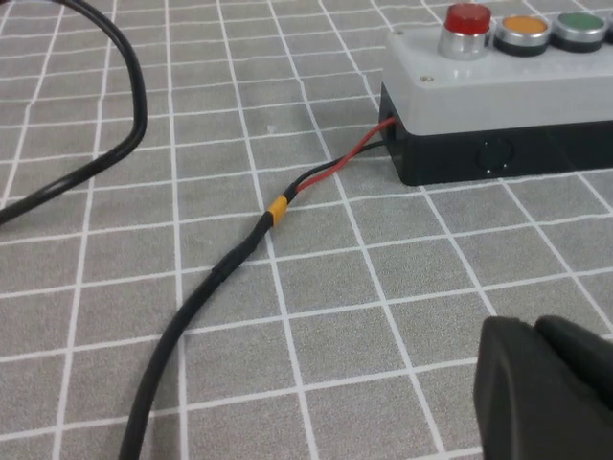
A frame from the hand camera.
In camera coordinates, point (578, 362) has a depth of 0.094 m.
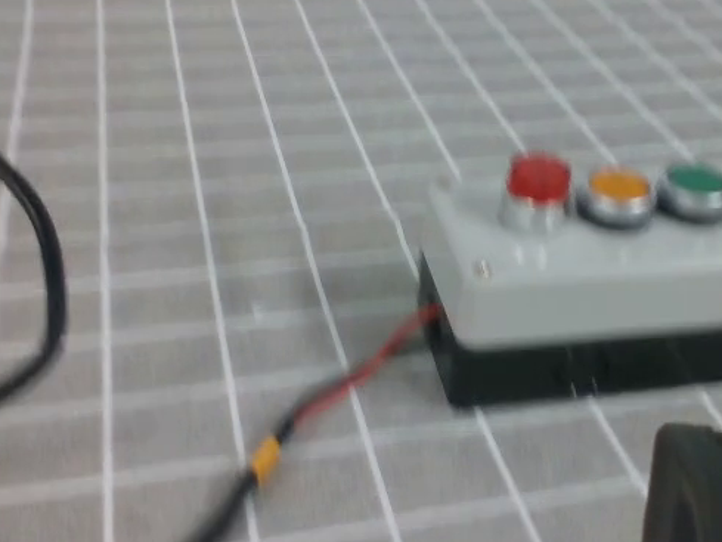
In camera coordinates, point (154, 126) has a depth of 0.554 m.
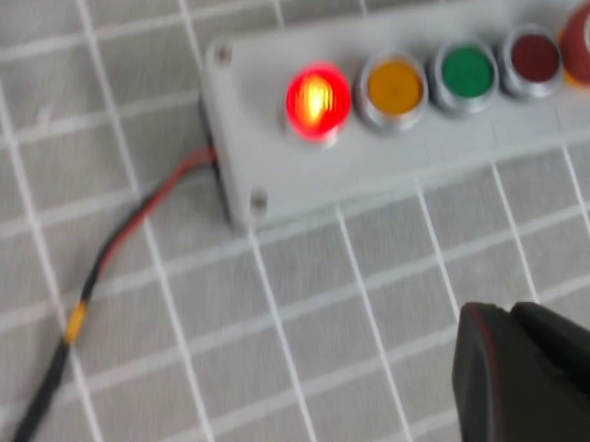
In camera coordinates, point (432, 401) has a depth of 0.294 m.
